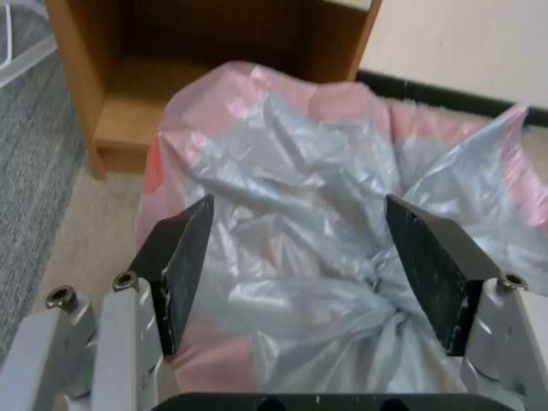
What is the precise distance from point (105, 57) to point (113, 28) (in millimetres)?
60

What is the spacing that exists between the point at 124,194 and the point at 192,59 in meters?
0.259

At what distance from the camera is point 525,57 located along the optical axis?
806mm

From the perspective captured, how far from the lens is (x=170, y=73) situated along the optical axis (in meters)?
0.546

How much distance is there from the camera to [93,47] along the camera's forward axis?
1.357 feet

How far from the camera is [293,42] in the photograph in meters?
0.686

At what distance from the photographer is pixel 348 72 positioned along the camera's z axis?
414mm

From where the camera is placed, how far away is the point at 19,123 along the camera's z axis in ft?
1.631

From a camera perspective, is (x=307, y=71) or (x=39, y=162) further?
(x=307, y=71)

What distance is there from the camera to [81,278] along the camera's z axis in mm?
393

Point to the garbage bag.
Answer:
(297, 228)

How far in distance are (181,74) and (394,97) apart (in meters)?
0.626

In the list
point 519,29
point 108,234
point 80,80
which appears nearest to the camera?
point 80,80

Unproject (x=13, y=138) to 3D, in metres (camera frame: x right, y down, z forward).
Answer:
(-0.449, -0.084, 0.479)

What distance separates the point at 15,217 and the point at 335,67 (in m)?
0.521

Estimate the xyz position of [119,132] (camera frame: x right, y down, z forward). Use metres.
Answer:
(-0.247, -0.085, 0.444)

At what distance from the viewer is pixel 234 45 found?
0.649 m

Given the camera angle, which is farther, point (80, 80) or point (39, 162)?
point (39, 162)
